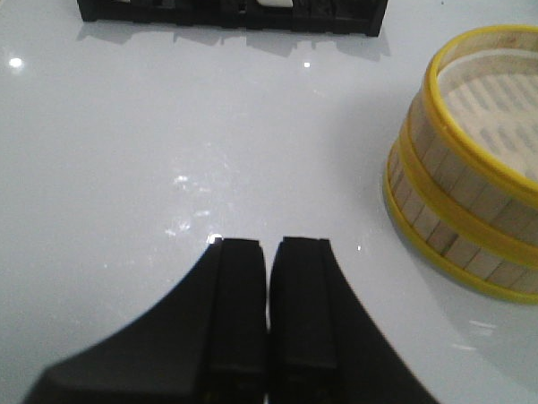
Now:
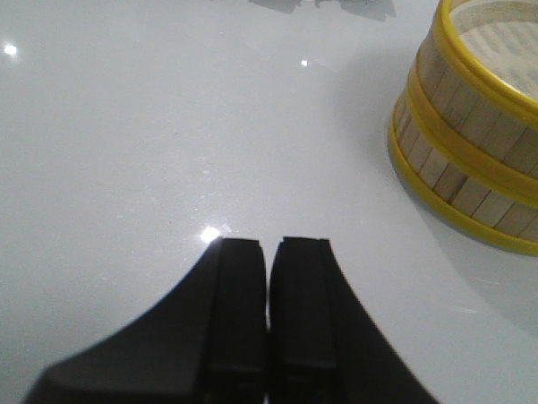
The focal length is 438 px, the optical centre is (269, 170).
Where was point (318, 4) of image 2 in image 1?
[314, 46]
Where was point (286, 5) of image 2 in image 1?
[283, 48]
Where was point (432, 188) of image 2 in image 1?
[426, 241]
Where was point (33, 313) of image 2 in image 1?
hidden
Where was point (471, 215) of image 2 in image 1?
[463, 268]
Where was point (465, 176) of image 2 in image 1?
[456, 234]
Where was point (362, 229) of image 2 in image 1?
[360, 283]
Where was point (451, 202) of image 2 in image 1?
[444, 255]
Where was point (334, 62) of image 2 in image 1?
[330, 106]
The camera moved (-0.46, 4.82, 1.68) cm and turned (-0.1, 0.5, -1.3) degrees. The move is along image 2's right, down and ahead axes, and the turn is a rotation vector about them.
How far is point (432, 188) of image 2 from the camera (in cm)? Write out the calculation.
Same point in image 1: (426, 241)
Lens distortion: small
With the camera's turn undone = (426, 241) rotated by (0.1, -0.5, 1.3) degrees = (420, 243)
Parallax in y = 243 - 188 = 55 px
Pixels from centre = 243 - 170 = 73 px
Depth = (focal length * move down - pixels from centre * move ahead) / parallax = (438 * 4.82 - 73 * 1.68) / 55 = (2111.16 - 122.64) / 55 = 1988.52 / 55 = 36.2 cm
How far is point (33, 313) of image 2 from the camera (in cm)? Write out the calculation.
Same point in image 1: hidden, so can't triangulate
Depth ≈ 28.8 cm
